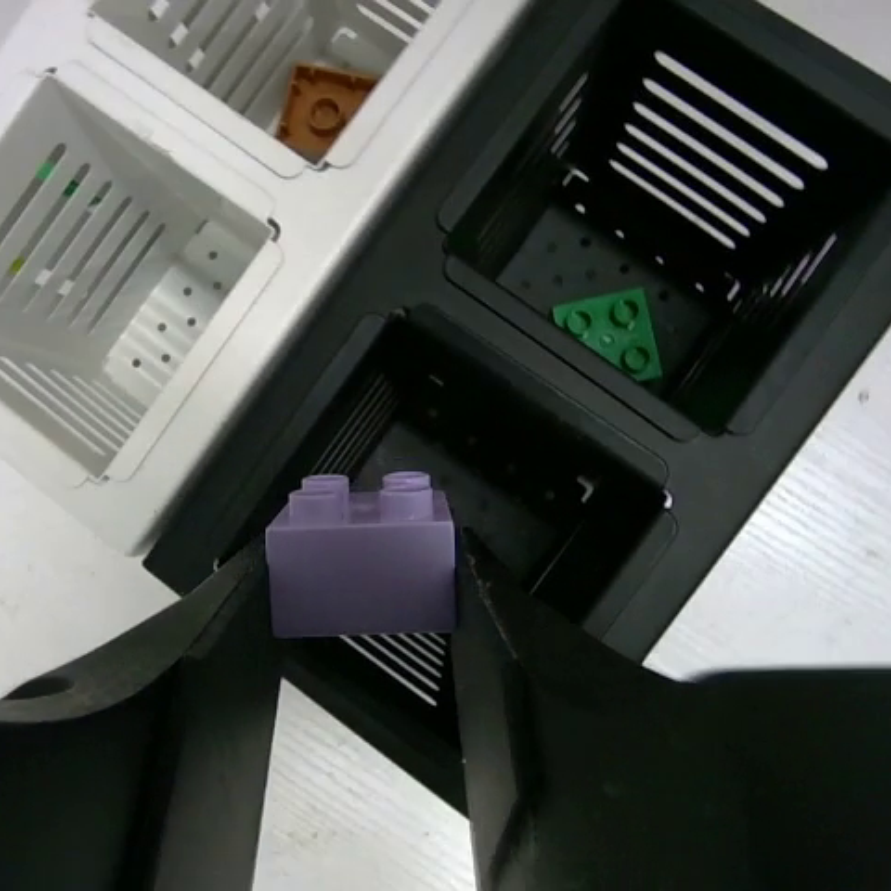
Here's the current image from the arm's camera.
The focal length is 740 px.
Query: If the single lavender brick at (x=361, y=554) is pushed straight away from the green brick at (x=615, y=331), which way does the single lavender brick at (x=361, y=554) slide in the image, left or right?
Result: left
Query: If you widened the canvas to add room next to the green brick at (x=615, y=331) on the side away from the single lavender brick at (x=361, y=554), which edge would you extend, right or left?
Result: right
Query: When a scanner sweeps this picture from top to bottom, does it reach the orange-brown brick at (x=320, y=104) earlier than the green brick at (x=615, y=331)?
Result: yes
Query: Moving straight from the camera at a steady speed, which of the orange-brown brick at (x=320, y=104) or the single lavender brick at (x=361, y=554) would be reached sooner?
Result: the single lavender brick
